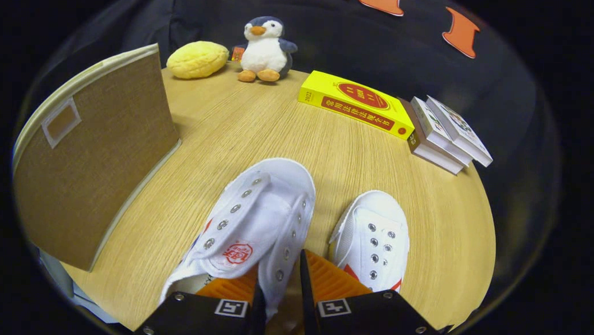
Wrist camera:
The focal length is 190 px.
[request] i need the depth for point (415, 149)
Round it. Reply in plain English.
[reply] 32 centimetres.
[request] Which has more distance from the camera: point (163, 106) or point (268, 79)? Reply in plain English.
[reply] I think point (268, 79).
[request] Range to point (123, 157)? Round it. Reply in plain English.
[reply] 14 centimetres from the camera.
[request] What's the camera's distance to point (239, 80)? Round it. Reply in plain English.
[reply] 40 centimetres, roughly.
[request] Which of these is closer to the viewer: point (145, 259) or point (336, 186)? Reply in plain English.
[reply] It's point (145, 259).
